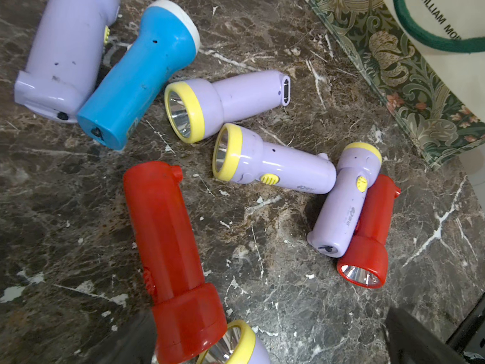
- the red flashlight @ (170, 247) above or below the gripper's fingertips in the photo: above
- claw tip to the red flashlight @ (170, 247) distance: 9.0 cm
